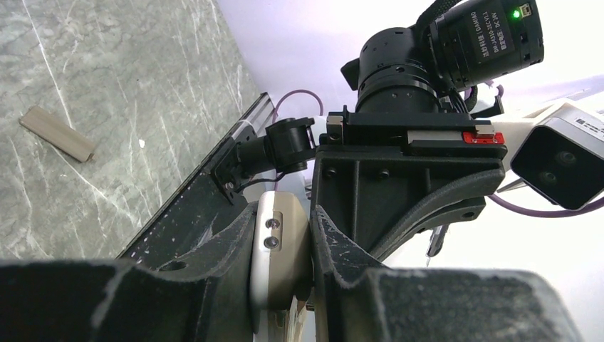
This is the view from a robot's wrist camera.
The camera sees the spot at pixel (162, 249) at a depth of 350 millimeters.
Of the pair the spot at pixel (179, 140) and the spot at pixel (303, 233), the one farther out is the spot at pixel (179, 140).
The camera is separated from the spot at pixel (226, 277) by 68 millimeters.
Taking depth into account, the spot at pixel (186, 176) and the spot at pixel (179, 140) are 53 millimeters apart.
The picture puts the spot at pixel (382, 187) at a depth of 172 millimeters.
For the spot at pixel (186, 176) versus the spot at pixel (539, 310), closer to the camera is the spot at pixel (539, 310).
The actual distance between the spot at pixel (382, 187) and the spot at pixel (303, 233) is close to 76 millimeters.
